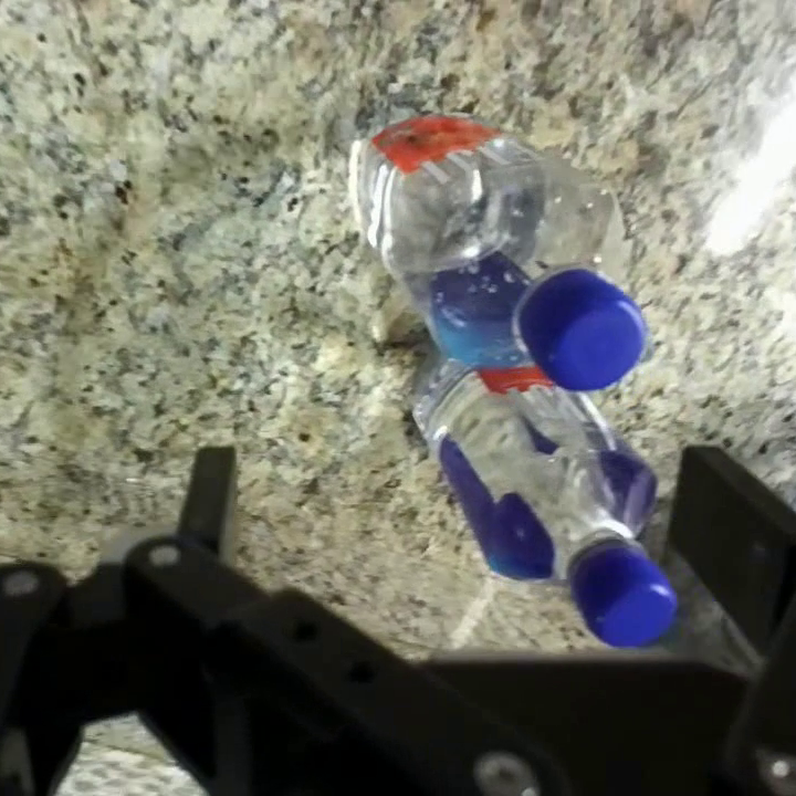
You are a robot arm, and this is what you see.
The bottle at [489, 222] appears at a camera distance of 273 millimetres.
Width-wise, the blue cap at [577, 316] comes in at 35 millimetres.
